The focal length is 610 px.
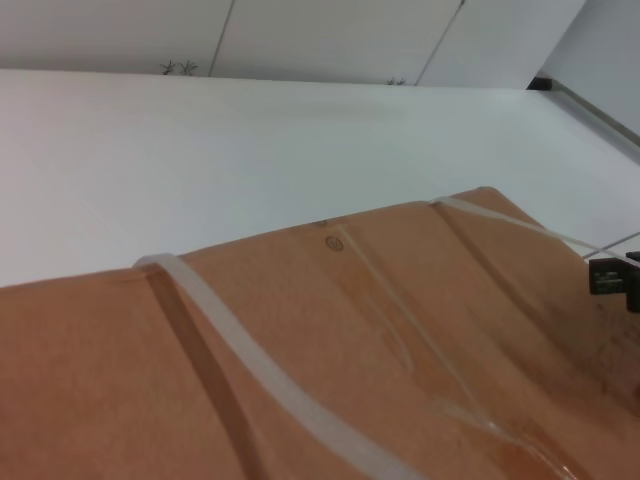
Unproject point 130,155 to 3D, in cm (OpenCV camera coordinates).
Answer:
(-15.9, -7.6, 53.4)

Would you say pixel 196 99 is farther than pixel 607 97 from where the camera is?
No

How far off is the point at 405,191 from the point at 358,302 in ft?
0.820

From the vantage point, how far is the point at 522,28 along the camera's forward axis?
3.488ft

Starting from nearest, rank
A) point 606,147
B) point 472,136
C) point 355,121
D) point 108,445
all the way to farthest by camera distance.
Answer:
1. point 108,445
2. point 355,121
3. point 472,136
4. point 606,147

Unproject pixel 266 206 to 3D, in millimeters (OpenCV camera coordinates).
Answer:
(-43, -33, 553)

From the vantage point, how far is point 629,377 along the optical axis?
20.62 inches

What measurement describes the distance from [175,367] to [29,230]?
0.154 meters

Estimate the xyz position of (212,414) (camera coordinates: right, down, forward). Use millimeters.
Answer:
(-57, 97, 344)

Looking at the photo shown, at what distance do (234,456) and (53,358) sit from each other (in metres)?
0.112

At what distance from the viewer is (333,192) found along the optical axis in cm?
61.7

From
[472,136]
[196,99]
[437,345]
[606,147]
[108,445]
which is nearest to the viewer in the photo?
[108,445]

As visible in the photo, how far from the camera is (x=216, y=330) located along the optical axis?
0.389 metres

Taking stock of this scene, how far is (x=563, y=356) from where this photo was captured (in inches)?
20.13

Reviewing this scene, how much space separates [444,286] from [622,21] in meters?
0.882

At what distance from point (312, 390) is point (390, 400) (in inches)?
2.18

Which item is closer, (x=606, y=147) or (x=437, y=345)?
(x=437, y=345)

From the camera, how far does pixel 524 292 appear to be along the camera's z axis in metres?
0.565

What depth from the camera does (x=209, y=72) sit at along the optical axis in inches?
28.23

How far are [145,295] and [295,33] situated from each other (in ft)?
1.560

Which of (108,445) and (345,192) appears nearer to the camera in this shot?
(108,445)

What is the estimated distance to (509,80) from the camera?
45.97 inches

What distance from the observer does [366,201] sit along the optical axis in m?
0.629
